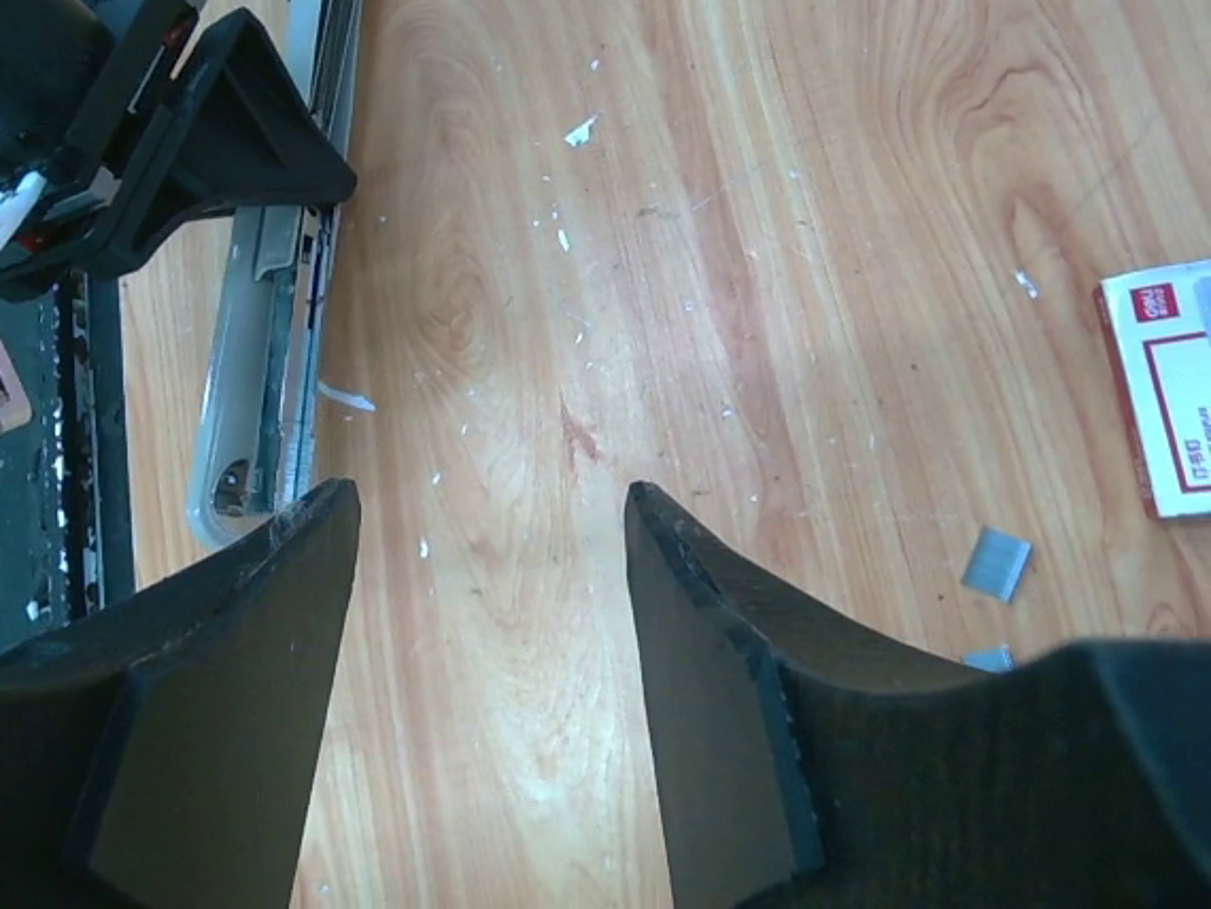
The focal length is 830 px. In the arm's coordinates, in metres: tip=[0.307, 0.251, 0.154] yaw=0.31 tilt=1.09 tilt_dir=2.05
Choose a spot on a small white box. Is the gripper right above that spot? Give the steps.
Small white box: at (1156, 309)
Where the gripper would land: (637, 529)
Gap right in the image ≈ 0.152 m
Gap up in the image ≈ 0.058 m
Image right, in the arm's axes = (cos(yaw), sin(yaw)) = (cos(0.31), sin(0.31)) = (0.952, 0.305)
Image up, in the arm's axes = (-sin(yaw), cos(yaw)) = (-0.305, 0.952)
Move = gap right × image right + gap up × image up = 0.152 × (0.952, 0.305) + 0.058 × (-0.305, 0.952) = (0.127, 0.102) m
Target = tip + move = (0.307, 0.251) + (0.127, 0.102) = (0.434, 0.353) m
Distance to move = √(0.127² + 0.102²) = 0.163 m
Lined up (within 0.02 m)? 0.163 ≥ 0.02, so no
